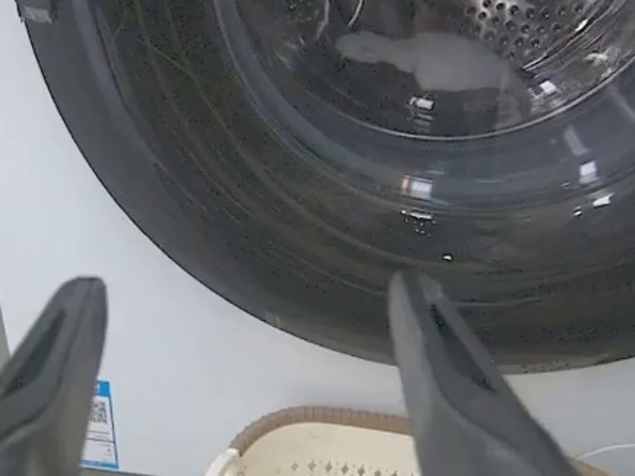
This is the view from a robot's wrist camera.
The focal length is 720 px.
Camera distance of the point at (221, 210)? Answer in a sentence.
The depth of the point at (221, 210) is 42.3 cm.

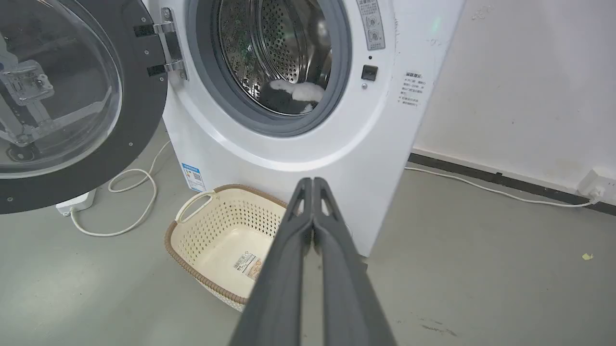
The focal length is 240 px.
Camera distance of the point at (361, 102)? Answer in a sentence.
The depth of the point at (361, 102) is 40.4 cm.

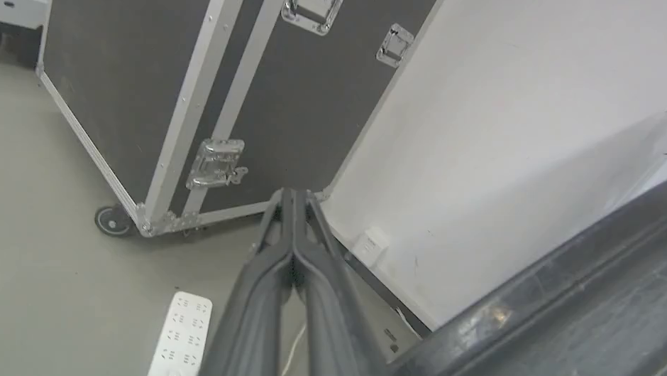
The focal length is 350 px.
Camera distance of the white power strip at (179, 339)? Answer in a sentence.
The depth of the white power strip at (179, 339) is 76.3 cm.

